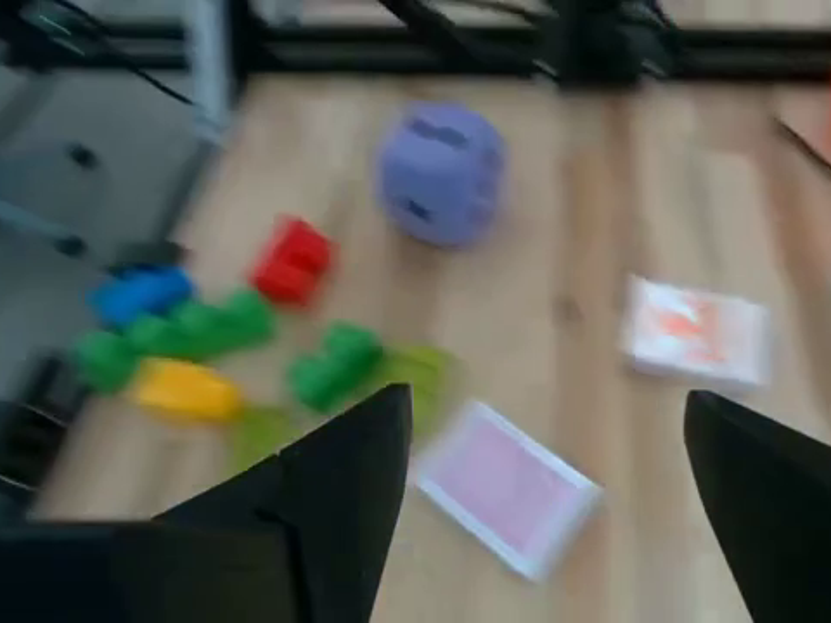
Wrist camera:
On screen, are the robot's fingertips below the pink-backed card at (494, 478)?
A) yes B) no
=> B) no
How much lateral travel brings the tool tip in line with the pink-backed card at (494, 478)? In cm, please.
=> left by 1.2 centimeters
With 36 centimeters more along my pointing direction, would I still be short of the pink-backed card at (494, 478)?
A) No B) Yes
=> A) No
